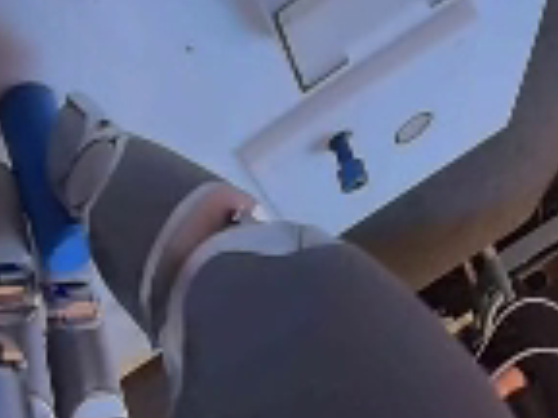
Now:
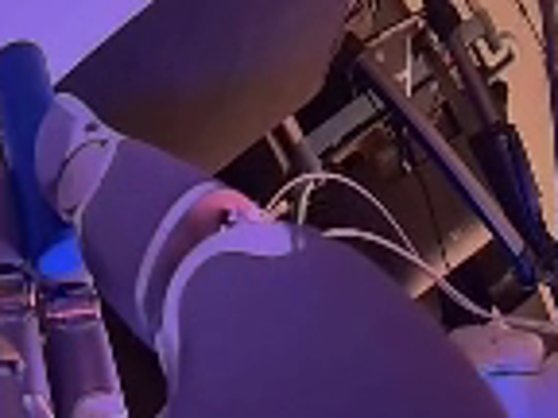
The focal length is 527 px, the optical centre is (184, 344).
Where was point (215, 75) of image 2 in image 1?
[465, 210]
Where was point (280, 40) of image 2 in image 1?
[514, 186]
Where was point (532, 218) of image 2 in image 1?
out of view
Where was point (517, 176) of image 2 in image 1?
out of view
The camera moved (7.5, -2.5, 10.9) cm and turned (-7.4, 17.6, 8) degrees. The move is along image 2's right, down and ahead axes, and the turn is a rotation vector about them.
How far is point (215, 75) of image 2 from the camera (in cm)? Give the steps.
Match in image 1: (465, 210)
Lens distortion: too large to triangulate
Depth ≈ 37.2 cm
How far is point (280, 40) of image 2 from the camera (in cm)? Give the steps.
Match in image 1: (514, 186)
Lens distortion: too large to triangulate
Depth ≈ 39.2 cm
